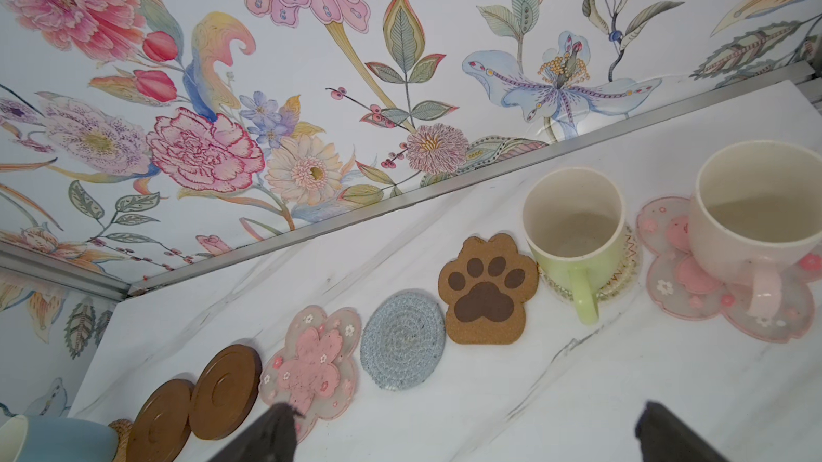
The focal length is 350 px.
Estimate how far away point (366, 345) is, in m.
0.417
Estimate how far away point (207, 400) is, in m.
0.464
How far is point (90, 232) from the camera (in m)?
0.580
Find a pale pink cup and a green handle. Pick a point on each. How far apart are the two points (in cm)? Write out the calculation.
Pale pink cup: pixel (768, 192), depth: about 27.6 cm
Green handle: pixel (585, 300), depth: about 25.6 cm
Offset across the image: about 17.1 cm
Depth offset = 27.6 - 25.6 = 2.0 cm
Straight-line distance = sqrt(offset across the image^2 + depth offset^2) = sqrt(17.1^2 + 2.0^2) = 17.2 cm
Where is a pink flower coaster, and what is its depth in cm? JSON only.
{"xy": [311, 372], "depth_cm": 43.2}
